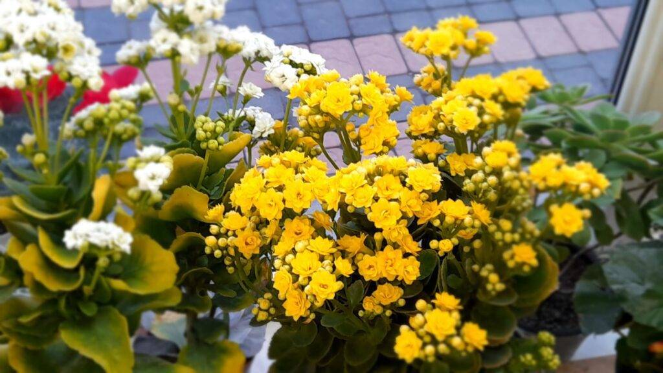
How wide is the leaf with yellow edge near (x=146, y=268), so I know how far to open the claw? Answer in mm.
47
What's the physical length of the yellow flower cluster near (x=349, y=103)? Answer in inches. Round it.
3
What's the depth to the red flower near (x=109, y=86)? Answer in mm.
652
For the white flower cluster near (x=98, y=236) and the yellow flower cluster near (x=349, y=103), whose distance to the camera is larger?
yellow flower cluster
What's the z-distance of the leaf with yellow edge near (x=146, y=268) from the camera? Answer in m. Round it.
0.64
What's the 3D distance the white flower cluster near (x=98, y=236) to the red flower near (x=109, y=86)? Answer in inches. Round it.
5
